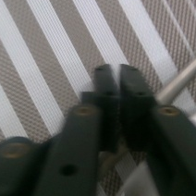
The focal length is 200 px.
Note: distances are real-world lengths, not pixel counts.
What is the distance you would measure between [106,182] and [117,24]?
0.283 ft

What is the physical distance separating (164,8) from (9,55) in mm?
90

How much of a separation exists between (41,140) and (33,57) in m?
0.045

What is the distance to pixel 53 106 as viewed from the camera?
110 millimetres

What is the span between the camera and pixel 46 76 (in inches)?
4.37

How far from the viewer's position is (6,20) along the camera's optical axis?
11.2cm

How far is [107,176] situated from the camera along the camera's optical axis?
4.09 inches

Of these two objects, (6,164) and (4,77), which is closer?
(6,164)

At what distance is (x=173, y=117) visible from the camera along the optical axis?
0.074 metres

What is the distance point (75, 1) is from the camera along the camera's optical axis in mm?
113

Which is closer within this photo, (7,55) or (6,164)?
(6,164)

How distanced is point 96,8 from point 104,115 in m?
0.065

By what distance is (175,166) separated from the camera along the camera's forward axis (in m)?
0.060

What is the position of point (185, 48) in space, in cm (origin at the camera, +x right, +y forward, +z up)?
(4.9, 11.3, 2.8)

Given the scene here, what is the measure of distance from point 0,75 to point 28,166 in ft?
0.228

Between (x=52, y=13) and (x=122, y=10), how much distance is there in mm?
39

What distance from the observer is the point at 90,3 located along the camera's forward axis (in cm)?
11.3

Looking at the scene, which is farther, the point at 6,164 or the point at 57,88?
the point at 57,88

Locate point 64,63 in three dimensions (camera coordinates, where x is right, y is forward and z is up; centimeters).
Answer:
(-1.9, 11.1, 1.9)

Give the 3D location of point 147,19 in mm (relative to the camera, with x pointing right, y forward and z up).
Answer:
(28, 113, 45)

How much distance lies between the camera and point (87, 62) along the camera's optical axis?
112 millimetres
